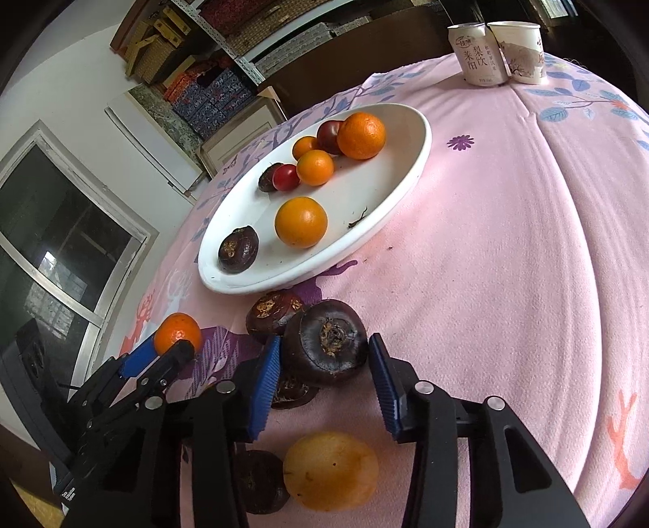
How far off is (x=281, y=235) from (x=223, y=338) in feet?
0.35

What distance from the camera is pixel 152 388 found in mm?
119

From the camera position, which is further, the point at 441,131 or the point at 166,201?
the point at 166,201

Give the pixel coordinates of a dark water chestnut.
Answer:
(327, 347)

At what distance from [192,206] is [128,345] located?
1200 mm

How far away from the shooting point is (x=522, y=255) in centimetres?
10.0

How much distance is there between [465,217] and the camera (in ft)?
0.44

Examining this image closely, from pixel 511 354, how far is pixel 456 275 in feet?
0.17

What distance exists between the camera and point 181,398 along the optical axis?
0.19 m

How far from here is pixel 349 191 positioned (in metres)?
0.20

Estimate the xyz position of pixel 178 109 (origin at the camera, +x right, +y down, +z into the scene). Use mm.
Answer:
(-927, -1049, 1094)

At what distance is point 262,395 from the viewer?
0.08m

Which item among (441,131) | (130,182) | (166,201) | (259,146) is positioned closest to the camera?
(441,131)

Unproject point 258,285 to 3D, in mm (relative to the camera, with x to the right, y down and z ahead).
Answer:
(-40, 5, 145)

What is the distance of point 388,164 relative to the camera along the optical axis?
191 millimetres

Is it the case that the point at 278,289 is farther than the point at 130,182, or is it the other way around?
the point at 130,182

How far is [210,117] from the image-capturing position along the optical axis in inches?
45.40

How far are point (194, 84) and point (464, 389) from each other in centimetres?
166.4
